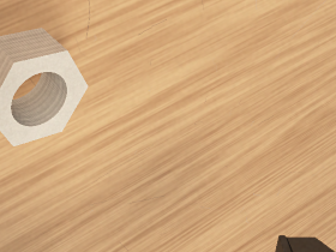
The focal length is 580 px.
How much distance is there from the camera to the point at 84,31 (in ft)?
0.66

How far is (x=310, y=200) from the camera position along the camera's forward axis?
0.42m

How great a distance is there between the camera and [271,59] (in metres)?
0.29

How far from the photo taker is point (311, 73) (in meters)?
0.32

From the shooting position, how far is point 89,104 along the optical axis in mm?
224

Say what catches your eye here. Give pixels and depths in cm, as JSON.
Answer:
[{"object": "nut", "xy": [16, 66], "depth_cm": 17.0}]

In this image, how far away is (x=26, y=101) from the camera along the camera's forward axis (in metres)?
0.20

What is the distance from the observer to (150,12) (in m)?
0.22
